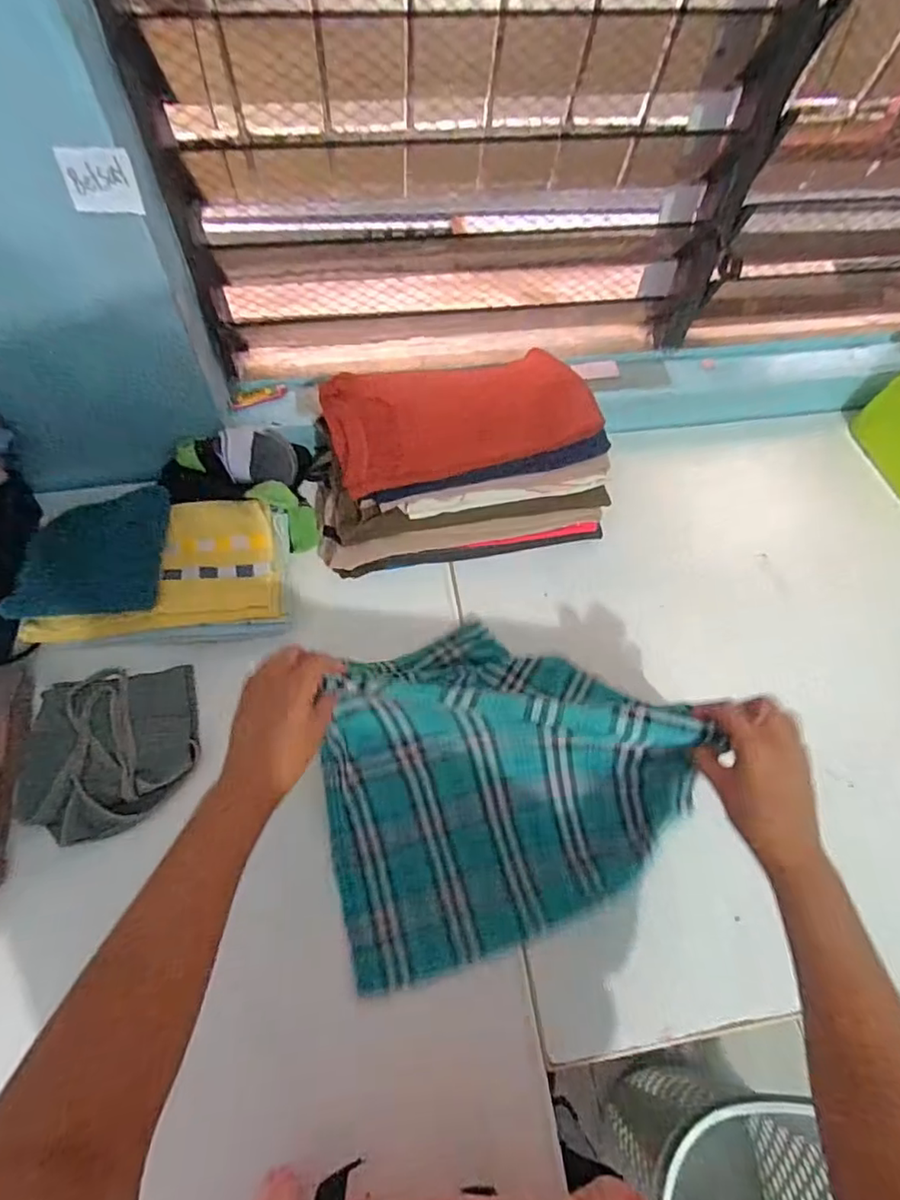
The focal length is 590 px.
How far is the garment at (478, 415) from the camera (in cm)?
66.6
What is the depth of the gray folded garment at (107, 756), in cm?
59.3
